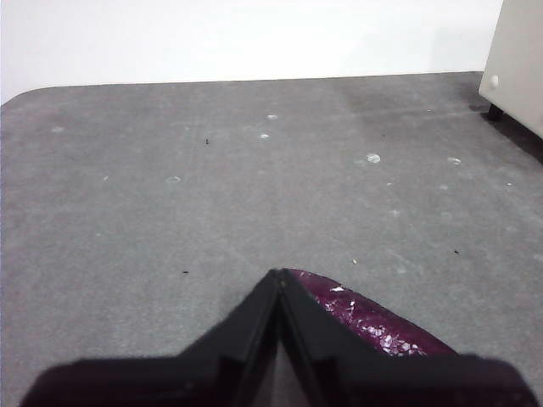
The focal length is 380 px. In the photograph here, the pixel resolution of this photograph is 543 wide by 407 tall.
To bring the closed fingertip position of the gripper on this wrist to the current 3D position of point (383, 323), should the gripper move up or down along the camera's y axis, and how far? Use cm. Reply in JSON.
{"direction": "down", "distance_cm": 3.5}

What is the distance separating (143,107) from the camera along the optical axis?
61.1 centimetres

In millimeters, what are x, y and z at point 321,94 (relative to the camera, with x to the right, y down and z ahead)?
(75, -187, 655)

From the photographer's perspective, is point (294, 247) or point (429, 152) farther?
point (429, 152)

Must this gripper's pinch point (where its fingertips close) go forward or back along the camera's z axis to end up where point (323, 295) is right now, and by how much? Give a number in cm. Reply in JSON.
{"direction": "forward", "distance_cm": 9.9}

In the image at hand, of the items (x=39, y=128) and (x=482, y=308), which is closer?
(x=482, y=308)

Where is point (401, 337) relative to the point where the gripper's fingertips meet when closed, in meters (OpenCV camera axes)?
(0.064, 0.040, 0.080)

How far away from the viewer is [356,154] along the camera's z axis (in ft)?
1.53

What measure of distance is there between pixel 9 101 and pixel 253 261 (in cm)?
59.8

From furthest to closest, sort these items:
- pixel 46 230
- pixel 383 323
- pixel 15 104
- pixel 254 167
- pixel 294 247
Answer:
pixel 15 104, pixel 254 167, pixel 46 230, pixel 294 247, pixel 383 323

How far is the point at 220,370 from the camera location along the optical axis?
56 millimetres

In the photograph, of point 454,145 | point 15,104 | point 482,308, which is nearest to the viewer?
point 482,308

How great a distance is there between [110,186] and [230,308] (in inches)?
8.66

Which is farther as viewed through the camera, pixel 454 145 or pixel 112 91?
pixel 112 91

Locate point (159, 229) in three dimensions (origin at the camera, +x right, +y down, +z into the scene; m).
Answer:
(-0.107, 0.023, 0.347)

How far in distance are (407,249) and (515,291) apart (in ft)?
0.26

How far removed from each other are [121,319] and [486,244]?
29.0 cm

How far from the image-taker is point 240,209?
0.37m

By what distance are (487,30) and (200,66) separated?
21.12 inches

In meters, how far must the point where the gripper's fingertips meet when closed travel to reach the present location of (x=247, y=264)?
0.19

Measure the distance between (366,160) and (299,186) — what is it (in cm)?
9.8

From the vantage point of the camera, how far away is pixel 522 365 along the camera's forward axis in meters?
0.23

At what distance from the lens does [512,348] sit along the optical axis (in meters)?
0.24

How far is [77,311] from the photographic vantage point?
270mm

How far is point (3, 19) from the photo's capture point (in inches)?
24.98

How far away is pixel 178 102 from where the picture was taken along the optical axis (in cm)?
63.2

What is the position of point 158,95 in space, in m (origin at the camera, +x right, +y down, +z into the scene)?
(-0.204, -0.186, 0.658)
